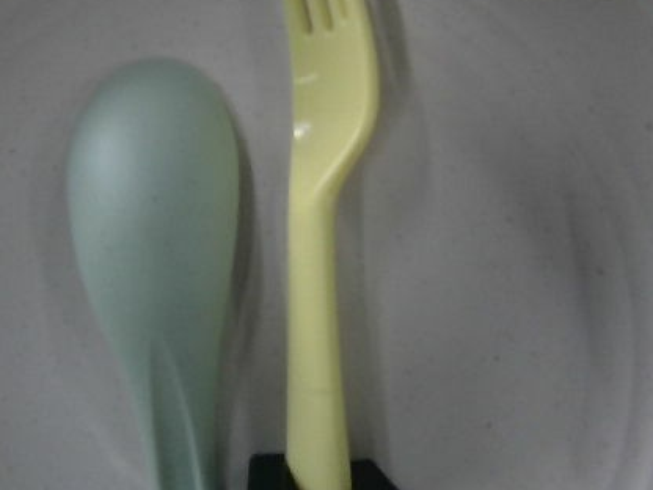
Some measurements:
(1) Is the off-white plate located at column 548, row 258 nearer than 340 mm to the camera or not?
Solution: Yes.
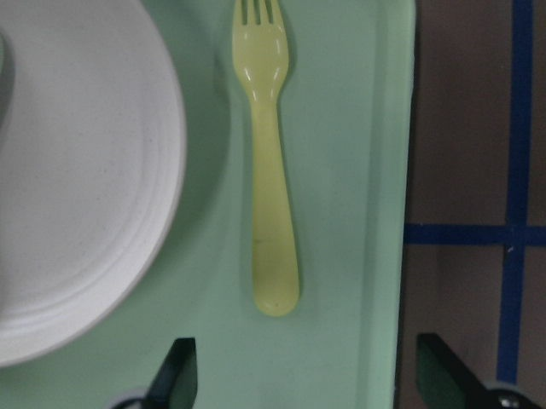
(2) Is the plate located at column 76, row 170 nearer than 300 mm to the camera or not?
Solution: Yes.
